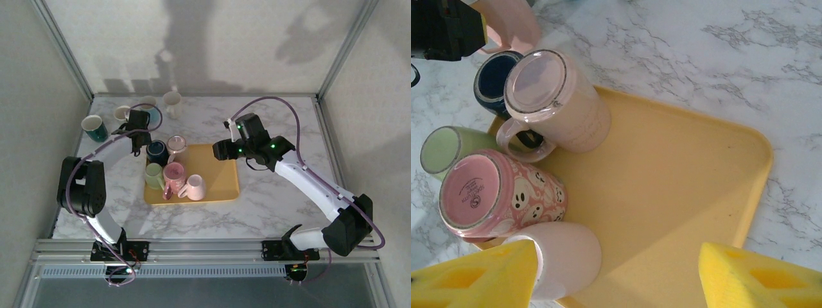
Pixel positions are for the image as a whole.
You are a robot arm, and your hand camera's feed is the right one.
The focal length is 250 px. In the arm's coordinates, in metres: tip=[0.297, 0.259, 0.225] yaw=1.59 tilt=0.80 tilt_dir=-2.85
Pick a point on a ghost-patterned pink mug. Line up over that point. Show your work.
Ghost-patterned pink mug: at (502, 192)
Spot straight below the gripper: (669, 246)
Gap right in the image ≈ -0.135 m
Gap up in the image ≈ 0.047 m
Image right, in the arm's axes = (cos(yaw), sin(yaw)) = (cos(1.59), sin(1.59)) = (-0.019, 1.000)
Image up, in the arm's axes = (-sin(yaw), cos(yaw)) = (-1.000, -0.019)
Move = gap right × image right + gap up × image up = -0.135 × (-0.019, 1.000) + 0.047 × (-1.000, -0.019) = (-0.044, -0.136) m
New position = tip + move = (0.297, 0.259) + (-0.044, -0.136) = (0.253, 0.123) m
Length of the move = √((-0.044)² + (-0.136)²) = 0.143 m
Lined up to begin with (within 0.02 m)? 0.143 ≥ 0.02, so no
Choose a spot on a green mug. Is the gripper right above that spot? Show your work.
Green mug: at (446, 151)
Spot straight below the gripper: (669, 246)
Gap right in the image ≈ -0.227 m
Gap up in the image ≈ 0.099 m
Image right, in the arm's axes = (cos(yaw), sin(yaw)) = (cos(1.59), sin(1.59)) = (-0.019, 1.000)
Image up, in the arm's axes = (-sin(yaw), cos(yaw)) = (-1.000, -0.019)
Move = gap right × image right + gap up × image up = -0.227 × (-0.019, 1.000) + 0.099 × (-1.000, -0.019) = (-0.095, -0.229) m
New position = tip + move = (0.297, 0.259) + (-0.095, -0.229) = (0.202, 0.030) m
Length of the move = √((-0.095)² + (-0.229)²) = 0.248 m
Lined up (within 0.02 m)? 0.248 ≥ 0.02, so no
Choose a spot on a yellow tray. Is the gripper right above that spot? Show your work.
Yellow tray: at (680, 192)
Spot straight below the gripper: (669, 246)
Gap right in the image ≈ 0.017 m
Gap up in the image ≈ 0.060 m
Image right, in the arm's axes = (cos(yaw), sin(yaw)) = (cos(1.59), sin(1.59)) = (-0.019, 1.000)
Image up, in the arm's axes = (-sin(yaw), cos(yaw)) = (-1.000, -0.019)
Move = gap right × image right + gap up × image up = 0.017 × (-0.019, 1.000) + 0.060 × (-1.000, -0.019) = (-0.060, 0.016) m
New position = tip + move = (0.297, 0.259) + (-0.060, 0.016) = (0.237, 0.275) m
Length of the move = √((-0.060)² + 0.016²) = 0.062 m
Lined up (within 0.02 m)? 0.062 ≥ 0.02, so no
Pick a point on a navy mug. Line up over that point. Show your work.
Navy mug: at (494, 80)
Spot straight below the gripper: (669, 246)
Gap right in the image ≈ -0.199 m
Gap up in the image ≈ 0.200 m
Image right, in the arm's axes = (cos(yaw), sin(yaw)) = (cos(1.59), sin(1.59)) = (-0.019, 1.000)
Image up, in the arm's axes = (-sin(yaw), cos(yaw)) = (-1.000, -0.019)
Move = gap right × image right + gap up × image up = -0.199 × (-0.019, 1.000) + 0.200 × (-1.000, -0.019) = (-0.196, -0.203) m
New position = tip + move = (0.297, 0.259) + (-0.196, -0.203) = (0.101, 0.056) m
Length of the move = √((-0.196)² + (-0.203)²) = 0.282 m
Lined up to begin with (within 0.02 m)? 0.282 ≥ 0.02, so no
